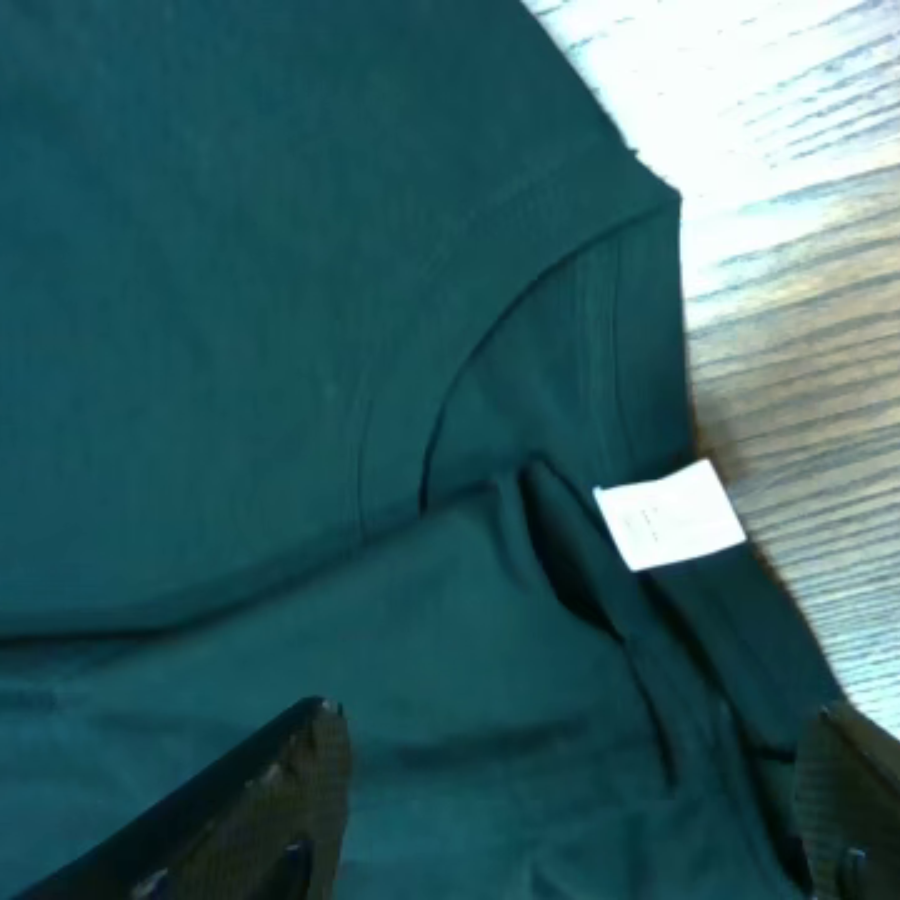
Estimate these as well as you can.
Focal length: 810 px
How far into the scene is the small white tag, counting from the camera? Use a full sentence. The z-distance from the camera to the small white tag is 0.229 m.
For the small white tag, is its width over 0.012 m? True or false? true
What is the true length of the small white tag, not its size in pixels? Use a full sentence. Measured along its longest side, the small white tag is about 0.034 m.
